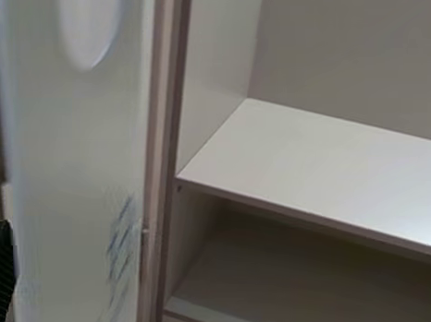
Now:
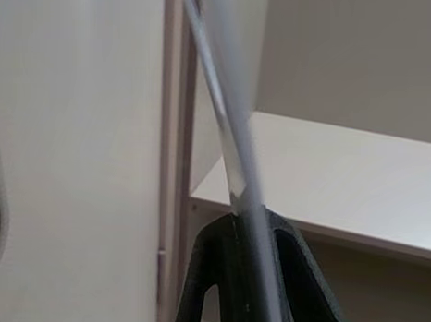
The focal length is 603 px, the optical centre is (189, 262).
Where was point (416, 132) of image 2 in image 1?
[404, 125]
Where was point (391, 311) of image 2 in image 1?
[371, 300]
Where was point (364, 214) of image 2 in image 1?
[346, 202]
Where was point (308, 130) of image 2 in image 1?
[298, 119]
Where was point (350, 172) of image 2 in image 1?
[336, 161]
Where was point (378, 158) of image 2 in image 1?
[365, 149]
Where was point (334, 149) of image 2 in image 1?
[322, 139]
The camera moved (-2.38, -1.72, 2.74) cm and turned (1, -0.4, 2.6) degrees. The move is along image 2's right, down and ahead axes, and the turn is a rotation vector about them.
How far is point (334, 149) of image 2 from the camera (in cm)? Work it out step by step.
Same point in image 1: (322, 139)
Lens distortion: small
With the camera's turn undone = (322, 139) rotated by (-1, 0.4, -2.6) degrees = (320, 144)
Parallax in x = 320 - 334 = -14 px
Pixels from centre = 320 - 189 = 131 px
Depth = (focal length × move right - pixels from centre × move ahead) / parallax = (603 × (-2.38) - 131 × 2.74) / (-14) = (-1435.14 - 358.94) / (-14) = -1794.08 / (-14) = 128.1 cm
